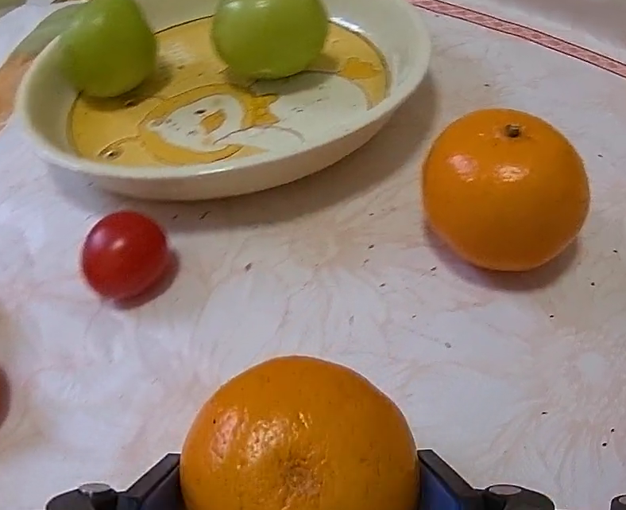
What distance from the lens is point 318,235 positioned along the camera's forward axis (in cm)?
22.7

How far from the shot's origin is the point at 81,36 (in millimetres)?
260

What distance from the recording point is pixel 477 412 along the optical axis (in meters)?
0.177

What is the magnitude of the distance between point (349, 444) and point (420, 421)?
0.056 m

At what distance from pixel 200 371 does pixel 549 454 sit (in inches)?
4.54

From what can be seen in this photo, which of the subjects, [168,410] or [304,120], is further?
[304,120]

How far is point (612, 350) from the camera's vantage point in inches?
7.46

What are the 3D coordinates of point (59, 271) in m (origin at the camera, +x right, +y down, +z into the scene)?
(-0.101, 0.005, 0.222)

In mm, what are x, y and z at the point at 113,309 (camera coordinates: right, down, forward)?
(-73, 19, 208)

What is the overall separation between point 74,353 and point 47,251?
5.6 cm

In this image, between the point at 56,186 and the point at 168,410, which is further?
the point at 56,186

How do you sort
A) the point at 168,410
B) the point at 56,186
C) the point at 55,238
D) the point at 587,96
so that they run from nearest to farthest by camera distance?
the point at 168,410 < the point at 55,238 < the point at 56,186 < the point at 587,96

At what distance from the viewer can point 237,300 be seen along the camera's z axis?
20.8cm

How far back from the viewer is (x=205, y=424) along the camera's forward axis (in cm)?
13.5

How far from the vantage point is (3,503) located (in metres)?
0.160

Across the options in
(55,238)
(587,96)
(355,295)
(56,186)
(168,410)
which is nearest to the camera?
(168,410)

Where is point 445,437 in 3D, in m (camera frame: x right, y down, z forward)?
(0.041, 0.055, 0.172)

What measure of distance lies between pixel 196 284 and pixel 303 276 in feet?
0.127

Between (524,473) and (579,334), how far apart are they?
58 millimetres

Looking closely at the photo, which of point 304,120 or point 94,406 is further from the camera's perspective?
point 304,120

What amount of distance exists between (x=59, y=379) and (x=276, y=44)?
0.174 metres

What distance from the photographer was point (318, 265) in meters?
0.217

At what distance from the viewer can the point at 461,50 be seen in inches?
12.49
